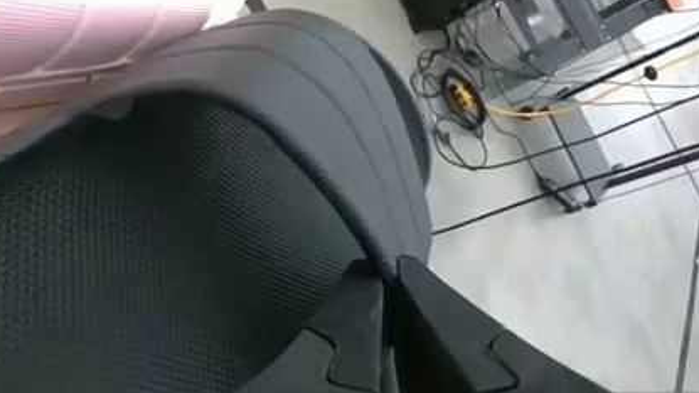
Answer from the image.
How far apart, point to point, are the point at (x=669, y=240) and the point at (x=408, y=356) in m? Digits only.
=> 4.00
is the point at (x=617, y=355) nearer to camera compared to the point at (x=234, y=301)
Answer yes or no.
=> no
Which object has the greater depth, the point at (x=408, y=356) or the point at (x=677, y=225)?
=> point at (x=677, y=225)
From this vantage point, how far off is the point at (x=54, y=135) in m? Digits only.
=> 0.12
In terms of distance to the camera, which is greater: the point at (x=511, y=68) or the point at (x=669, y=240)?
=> point at (x=669, y=240)
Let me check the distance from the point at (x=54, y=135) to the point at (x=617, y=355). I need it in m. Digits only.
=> 2.84
